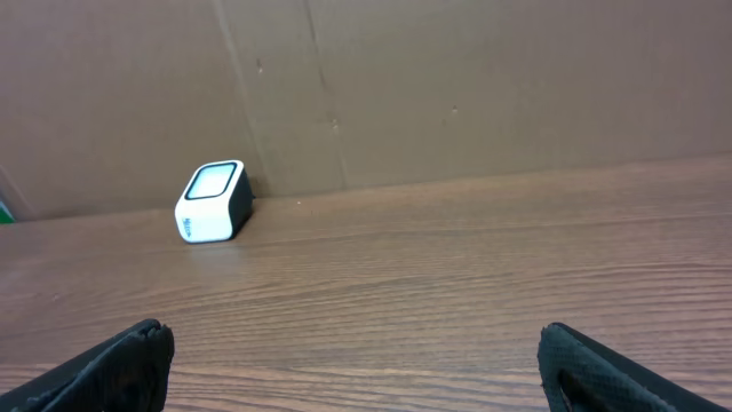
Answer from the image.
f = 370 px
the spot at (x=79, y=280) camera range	535 millimeters
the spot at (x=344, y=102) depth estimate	597 millimeters
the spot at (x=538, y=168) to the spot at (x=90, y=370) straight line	628 millimeters
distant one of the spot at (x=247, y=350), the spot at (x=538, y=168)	The spot at (x=538, y=168)
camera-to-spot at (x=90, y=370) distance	67 millimeters
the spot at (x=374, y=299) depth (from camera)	387 millimeters
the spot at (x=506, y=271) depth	390 millimeters
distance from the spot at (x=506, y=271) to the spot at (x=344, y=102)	361 millimeters
